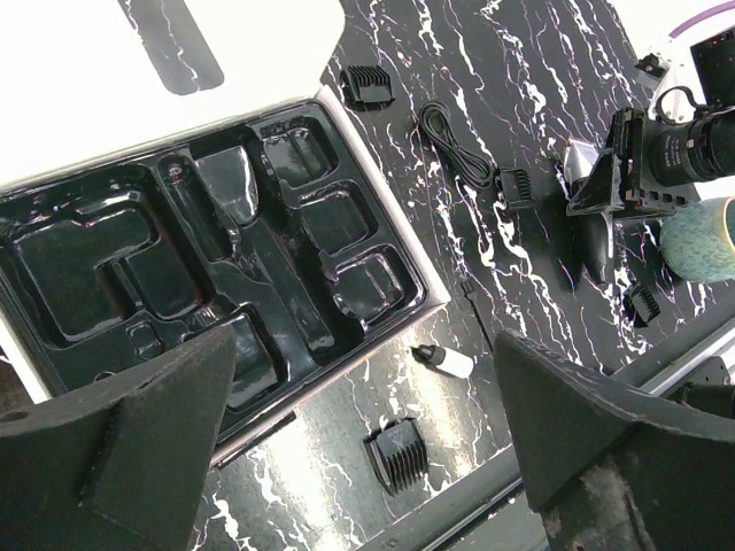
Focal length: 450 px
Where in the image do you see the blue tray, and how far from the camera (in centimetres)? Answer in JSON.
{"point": null, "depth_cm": null}

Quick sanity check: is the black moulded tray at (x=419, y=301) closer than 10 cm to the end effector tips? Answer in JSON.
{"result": false}

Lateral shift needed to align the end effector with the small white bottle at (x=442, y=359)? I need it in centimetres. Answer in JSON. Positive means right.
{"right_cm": 6.8}

